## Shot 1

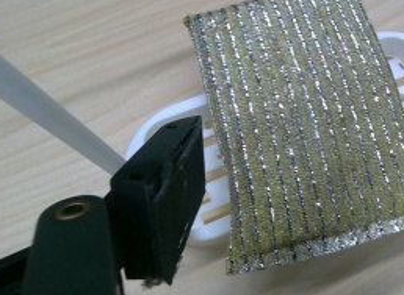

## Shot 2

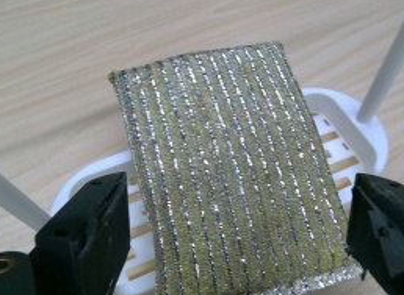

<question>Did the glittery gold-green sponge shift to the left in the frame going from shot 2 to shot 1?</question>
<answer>no</answer>
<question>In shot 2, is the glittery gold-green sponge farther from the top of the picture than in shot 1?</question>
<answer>yes</answer>
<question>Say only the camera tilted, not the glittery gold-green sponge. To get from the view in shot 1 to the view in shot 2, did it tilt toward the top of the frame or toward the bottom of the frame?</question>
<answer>toward the top of the frame</answer>
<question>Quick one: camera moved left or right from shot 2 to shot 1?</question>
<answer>left</answer>
